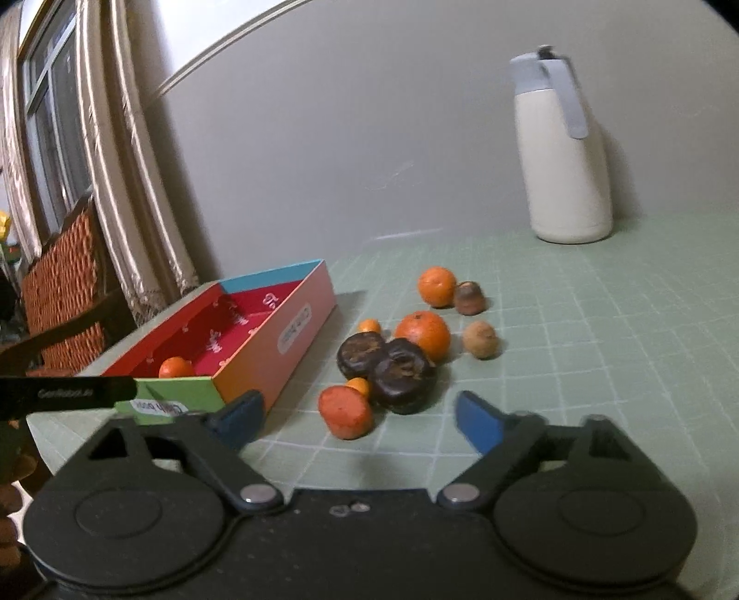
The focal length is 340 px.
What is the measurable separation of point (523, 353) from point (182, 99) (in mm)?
893

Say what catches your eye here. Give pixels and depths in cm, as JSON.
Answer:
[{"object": "box", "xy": [259, 337], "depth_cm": 25.8}, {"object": "small orange fruit", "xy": [359, 385], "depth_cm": 23.3}, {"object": "label", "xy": [160, 407], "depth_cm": 23.6}, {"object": "red-orange fruit", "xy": [345, 412], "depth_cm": 20.8}]

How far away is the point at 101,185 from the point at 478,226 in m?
0.886

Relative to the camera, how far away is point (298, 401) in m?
0.263

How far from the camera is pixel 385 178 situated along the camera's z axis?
0.586 metres

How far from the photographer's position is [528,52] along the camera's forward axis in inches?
15.29

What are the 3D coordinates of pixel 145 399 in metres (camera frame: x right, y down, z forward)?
(-0.177, 0.070, 0.236)

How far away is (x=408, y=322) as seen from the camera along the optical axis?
0.846 ft

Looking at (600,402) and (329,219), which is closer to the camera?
(600,402)

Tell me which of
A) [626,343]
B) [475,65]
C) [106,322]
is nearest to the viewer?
[626,343]

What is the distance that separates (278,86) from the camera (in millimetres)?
565

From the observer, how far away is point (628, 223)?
1.357ft

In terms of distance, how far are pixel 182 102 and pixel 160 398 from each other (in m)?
0.781

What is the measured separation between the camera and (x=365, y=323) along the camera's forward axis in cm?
31.6

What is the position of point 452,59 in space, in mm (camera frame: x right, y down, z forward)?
(150, -423, 443)

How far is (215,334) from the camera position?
430 mm

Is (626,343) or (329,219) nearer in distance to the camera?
(626,343)

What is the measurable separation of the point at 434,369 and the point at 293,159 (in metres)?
0.563
